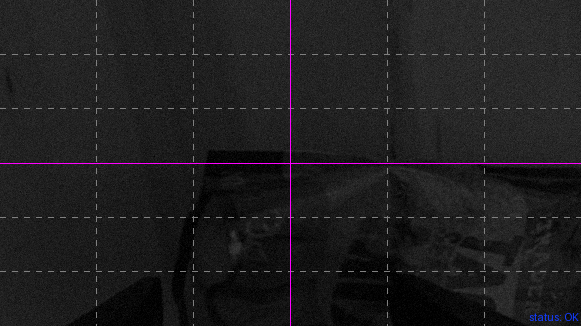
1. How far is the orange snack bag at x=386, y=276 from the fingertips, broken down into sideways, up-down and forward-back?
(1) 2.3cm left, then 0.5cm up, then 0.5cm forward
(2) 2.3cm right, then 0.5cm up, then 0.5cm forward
(2)
